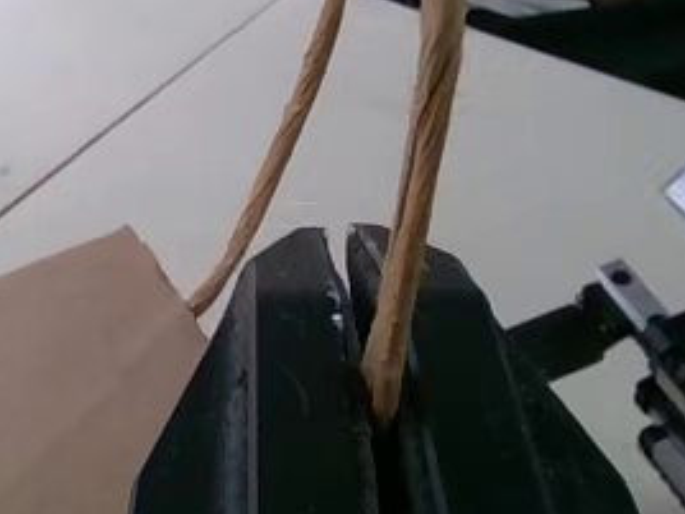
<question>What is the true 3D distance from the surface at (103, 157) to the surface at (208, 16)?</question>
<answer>19.8 cm.</answer>
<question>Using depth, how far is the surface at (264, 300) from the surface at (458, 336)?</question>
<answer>1.4 cm.</answer>
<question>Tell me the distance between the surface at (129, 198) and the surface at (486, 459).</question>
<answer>37.7 cm.</answer>
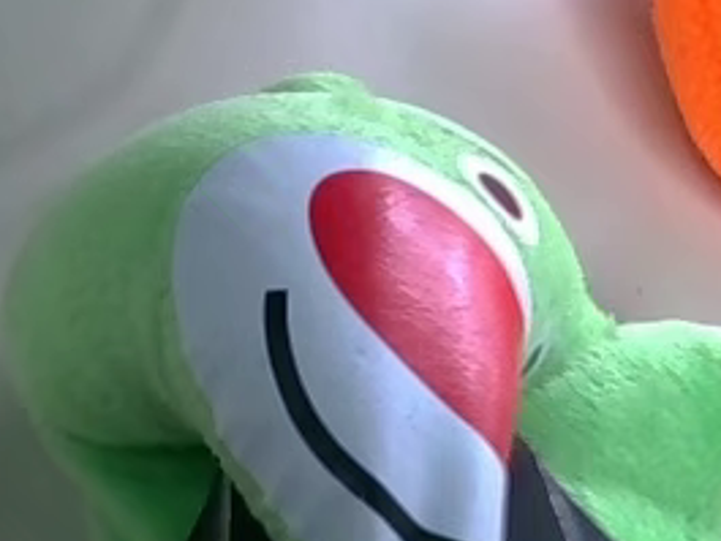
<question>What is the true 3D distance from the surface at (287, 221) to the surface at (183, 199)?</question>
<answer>0.8 cm.</answer>
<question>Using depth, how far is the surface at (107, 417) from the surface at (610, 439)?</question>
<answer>5.8 cm.</answer>
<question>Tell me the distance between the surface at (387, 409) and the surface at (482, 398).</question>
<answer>0.7 cm.</answer>
